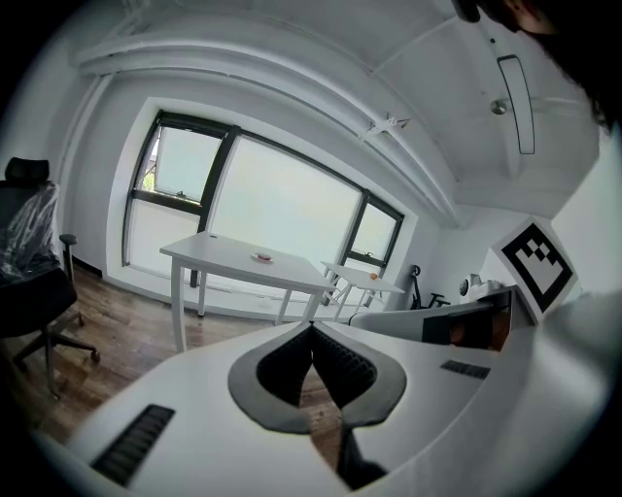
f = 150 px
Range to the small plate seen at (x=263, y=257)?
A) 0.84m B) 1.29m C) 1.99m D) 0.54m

A

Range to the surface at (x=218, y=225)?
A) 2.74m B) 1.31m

B

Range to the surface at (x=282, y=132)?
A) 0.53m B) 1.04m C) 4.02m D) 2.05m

B

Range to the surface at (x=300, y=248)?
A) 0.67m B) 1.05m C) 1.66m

C

